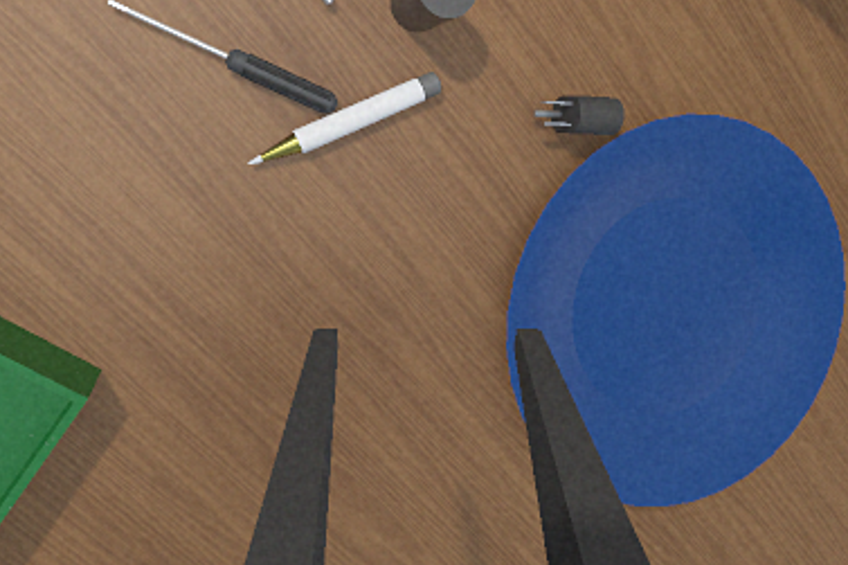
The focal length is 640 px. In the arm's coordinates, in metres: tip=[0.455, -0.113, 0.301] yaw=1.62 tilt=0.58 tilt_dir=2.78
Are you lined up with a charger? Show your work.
Charger: at (583, 115)
Where the gripper would land: (298, 205)
Error right in the image ~ 0.163 m
Error up in the image ~ 0.053 m
Image right, in the arm's axes = (cos(yaw), sin(yaw)) = (cos(1.62), sin(1.62)) = (-0.049, 0.999)
Image up, in the arm's axes = (-sin(yaw), cos(yaw)) = (-0.999, -0.049)
Move = error right * image right + error up * image up = 0.163 * (-0.049, 0.999) + 0.053 * (-0.999, -0.049) = (-0.061, 0.160) m
New position = tip + move = (0.455, -0.113) + (-0.061, 0.160) = (0.394, 0.047) m
Length of the move = sqrt((-0.061)**2 + 0.160**2) = 0.171 m
Lined up (within 0.02 m)? 0.171 >= 0.02, so no
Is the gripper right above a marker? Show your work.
Marker: at (354, 118)
Where the gripper would land: (298, 205)
Error right in the image ~ 0.030 m
Error up in the image ~ 0.051 m
Image right, in the arm's axes = (cos(yaw), sin(yaw)) = (cos(1.62), sin(1.62)) = (-0.049, 0.999)
Image up, in the arm's axes = (-sin(yaw), cos(yaw)) = (-0.999, -0.049)
Move = error right * image right + error up * image up = 0.030 * (-0.049, 0.999) + 0.051 * (-0.999, -0.049) = (-0.052, 0.027) m
New position = tip + move = (0.455, -0.113) + (-0.052, 0.027) = (0.403, -0.086) m
Length of the move = sqrt((-0.052)**2 + 0.027**2) = 0.059 m
Lined up (within 0.02 m)? 0.059 >= 0.02, so no
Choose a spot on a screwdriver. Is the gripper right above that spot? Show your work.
Screwdriver: at (255, 68)
Where the gripper would land: (298, 205)
Error right in the image ~ -0.024 m
Error up in the image ~ 0.077 m
Image right, in the arm's axes = (cos(yaw), sin(yaw)) = (cos(1.62), sin(1.62)) = (-0.049, 0.999)
Image up, in the arm's axes = (-sin(yaw), cos(yaw)) = (-0.999, -0.049)
Move = error right * image right + error up * image up = -0.024 * (-0.049, 0.999) + 0.077 * (-0.999, -0.049) = (-0.076, -0.028) m
New position = tip + move = (0.455, -0.113) + (-0.076, -0.028) = (0.379, -0.141) m
Length of the move = sqrt((-0.076)**2 + (-0.028)**2) = 0.081 m
Lined up (within 0.02 m)? 0.081 >= 0.02, so no
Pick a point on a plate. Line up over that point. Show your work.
Plate: at (684, 302)
Where the gripper would land: (298, 205)
Error right in the image ~ 0.269 m
Error up in the image ~ -0.076 m
Image right, in the arm's axes = (cos(yaw), sin(yaw)) = (cos(1.62), sin(1.62)) = (-0.049, 0.999)
Image up, in the arm's axes = (-sin(yaw), cos(yaw)) = (-0.999, -0.049)
Move = error right * image right + error up * image up = 0.269 * (-0.049, 0.999) + (-0.076) * (-0.999, -0.049) = (0.063, 0.272) m
New position = tip + move = (0.455, -0.113) + (0.063, 0.272) = (0.518, 0.159) m
Length of the move = sqrt(0.063**2 + 0.272**2) = 0.279 m
Lined up before moving (within 0.02 m)? 0.279 >= 0.02, so no
